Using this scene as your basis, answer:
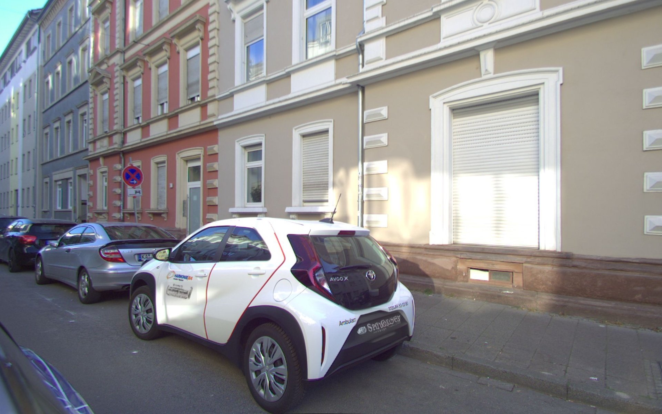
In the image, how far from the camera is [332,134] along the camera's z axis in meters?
8.00

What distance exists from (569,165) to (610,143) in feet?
1.75

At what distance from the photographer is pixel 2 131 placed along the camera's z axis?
1329 inches

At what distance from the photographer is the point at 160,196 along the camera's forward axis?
1358 centimetres

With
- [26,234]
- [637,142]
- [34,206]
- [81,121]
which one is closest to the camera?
[637,142]

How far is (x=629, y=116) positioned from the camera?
15.0ft

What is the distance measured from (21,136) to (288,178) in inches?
1235

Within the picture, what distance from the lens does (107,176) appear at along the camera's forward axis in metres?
16.2

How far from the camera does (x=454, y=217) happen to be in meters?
6.27

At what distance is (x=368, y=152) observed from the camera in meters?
7.20

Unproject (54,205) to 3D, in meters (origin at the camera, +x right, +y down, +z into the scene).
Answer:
(-17.79, -0.02, 22.59)

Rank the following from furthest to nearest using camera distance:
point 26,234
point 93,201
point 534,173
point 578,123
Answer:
point 93,201 → point 26,234 → point 534,173 → point 578,123

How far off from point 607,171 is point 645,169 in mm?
392

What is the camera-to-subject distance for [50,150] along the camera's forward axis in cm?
2315

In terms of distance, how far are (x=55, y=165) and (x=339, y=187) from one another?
23261mm

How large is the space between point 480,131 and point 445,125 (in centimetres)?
60

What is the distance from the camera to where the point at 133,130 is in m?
14.8

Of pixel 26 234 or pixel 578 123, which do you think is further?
pixel 26 234

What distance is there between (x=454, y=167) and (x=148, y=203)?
1225 centimetres

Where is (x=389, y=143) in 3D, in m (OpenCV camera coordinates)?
(1.27, -1.20, 6.81)

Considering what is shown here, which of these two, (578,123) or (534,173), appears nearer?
(578,123)

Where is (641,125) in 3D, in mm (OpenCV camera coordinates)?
(4135, -1025, 4509)

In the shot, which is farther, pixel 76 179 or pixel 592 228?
pixel 76 179
